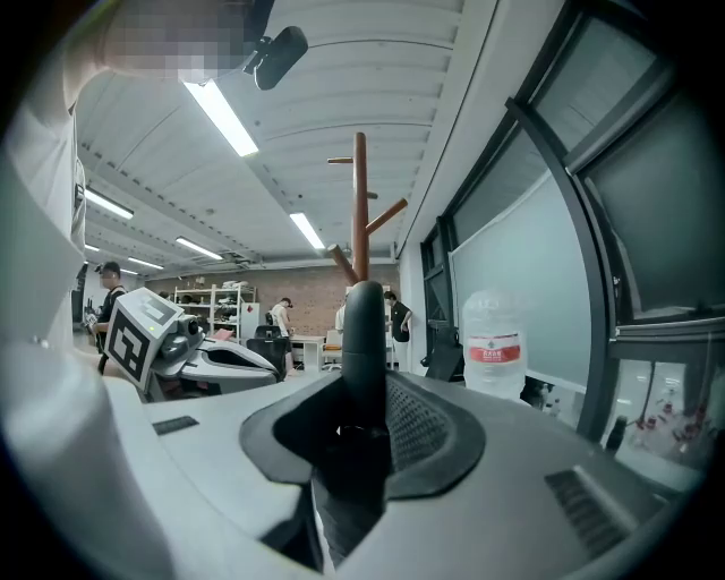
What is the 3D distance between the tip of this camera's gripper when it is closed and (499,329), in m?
0.653

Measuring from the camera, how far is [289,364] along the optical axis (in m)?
3.356

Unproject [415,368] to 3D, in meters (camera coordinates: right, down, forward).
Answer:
(0.875, 1.447, 2.809)

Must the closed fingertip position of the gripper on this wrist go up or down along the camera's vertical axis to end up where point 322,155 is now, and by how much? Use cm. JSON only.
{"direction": "up", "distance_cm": 146.1}

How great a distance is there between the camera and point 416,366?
111.42 inches

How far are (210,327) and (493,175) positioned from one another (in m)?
6.057

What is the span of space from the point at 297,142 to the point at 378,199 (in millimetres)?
1370

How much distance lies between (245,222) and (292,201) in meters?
1.181

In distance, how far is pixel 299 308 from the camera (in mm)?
4131

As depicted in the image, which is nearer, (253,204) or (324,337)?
(253,204)

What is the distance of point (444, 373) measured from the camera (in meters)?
1.309

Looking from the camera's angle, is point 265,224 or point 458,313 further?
point 265,224

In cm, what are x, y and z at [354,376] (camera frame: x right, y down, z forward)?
(-0.7, 5.6, 9.9)

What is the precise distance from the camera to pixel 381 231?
3354 millimetres

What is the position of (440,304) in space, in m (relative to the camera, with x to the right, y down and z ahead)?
(1.233, 0.279, 2.702)

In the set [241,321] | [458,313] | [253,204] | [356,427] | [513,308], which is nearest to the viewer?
[356,427]

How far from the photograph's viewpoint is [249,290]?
402.7 cm

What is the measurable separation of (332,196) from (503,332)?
246.5 cm

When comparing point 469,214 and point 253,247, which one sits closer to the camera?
point 469,214

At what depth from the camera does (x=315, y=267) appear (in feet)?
14.017

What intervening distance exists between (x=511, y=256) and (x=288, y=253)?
4.353 meters

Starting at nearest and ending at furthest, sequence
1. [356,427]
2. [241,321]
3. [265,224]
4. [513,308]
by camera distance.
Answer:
[356,427] < [513,308] < [265,224] < [241,321]

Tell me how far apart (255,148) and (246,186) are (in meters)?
1.073

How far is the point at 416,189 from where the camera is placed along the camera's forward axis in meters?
2.049

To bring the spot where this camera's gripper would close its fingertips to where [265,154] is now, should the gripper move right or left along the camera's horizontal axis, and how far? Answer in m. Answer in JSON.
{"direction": "left", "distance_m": 1.057}

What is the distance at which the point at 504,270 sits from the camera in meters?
1.160

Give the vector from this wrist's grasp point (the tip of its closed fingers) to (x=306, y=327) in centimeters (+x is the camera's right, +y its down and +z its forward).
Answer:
(-147.6, 95.9, 396.5)
